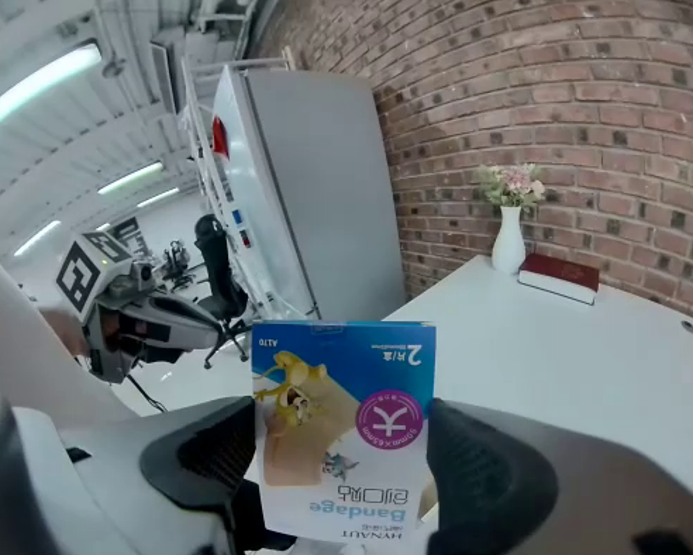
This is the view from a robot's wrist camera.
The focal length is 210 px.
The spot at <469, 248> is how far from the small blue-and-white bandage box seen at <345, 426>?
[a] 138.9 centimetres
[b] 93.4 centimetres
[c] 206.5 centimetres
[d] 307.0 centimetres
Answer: b
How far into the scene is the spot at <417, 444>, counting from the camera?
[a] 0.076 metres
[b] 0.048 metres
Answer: a
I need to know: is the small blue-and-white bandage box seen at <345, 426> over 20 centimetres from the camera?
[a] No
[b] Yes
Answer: a
